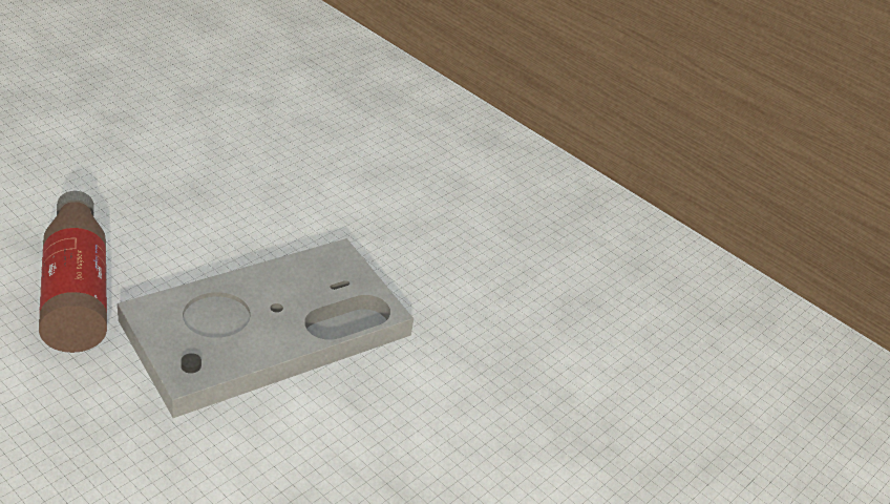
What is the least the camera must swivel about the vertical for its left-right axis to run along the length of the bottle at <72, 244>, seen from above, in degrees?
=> 76
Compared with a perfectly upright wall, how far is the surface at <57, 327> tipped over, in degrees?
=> 0
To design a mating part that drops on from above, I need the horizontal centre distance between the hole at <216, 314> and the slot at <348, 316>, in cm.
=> 10.4
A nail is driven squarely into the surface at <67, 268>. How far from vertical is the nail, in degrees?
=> 6
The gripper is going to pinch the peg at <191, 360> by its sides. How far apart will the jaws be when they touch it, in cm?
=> 1.5
